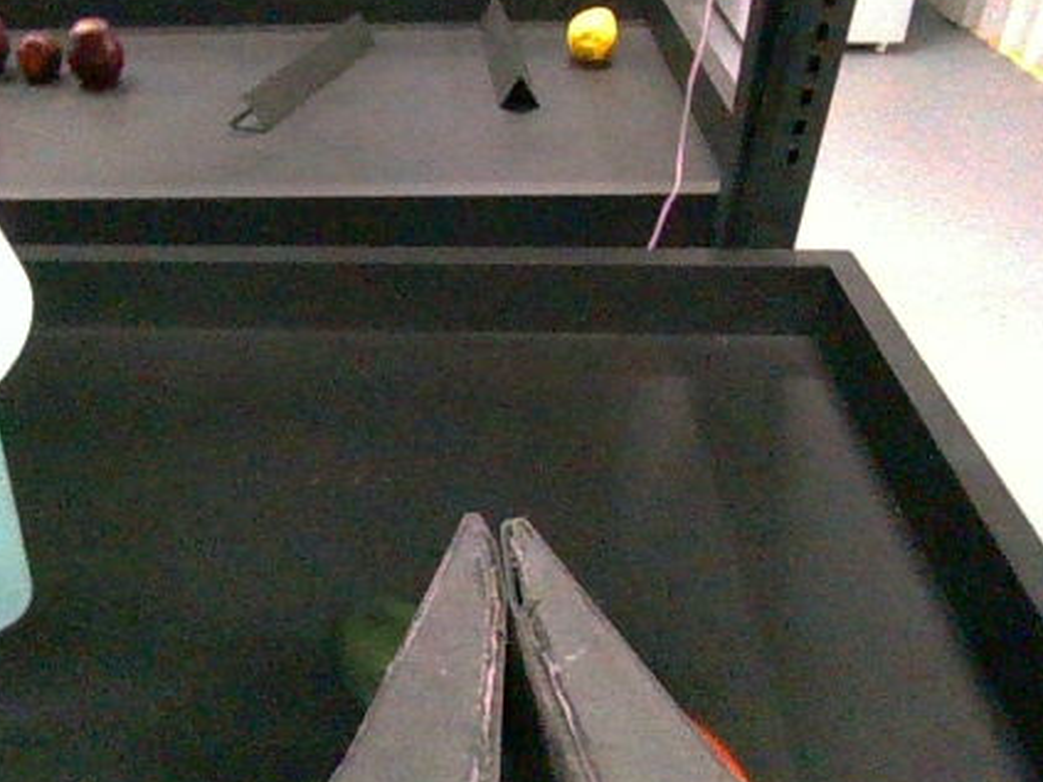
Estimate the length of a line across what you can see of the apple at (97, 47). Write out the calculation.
Actual span ≈ 9.2 cm
Opposite edges: (97, 18), (97, 90)
Apparent span = 90 - 18 = 72 px
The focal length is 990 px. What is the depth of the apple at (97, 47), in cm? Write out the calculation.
Distance = focal length × actual span / apparent span = 990 × 9.2 / 72 = 126.5 cm
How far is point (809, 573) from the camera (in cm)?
61.2
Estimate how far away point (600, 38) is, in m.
1.320
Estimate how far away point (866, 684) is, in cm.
54.4
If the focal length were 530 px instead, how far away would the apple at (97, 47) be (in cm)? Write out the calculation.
Distance = focal length × actual span / apparent span = 530 × 9.2 / 72 = 67.7 cm
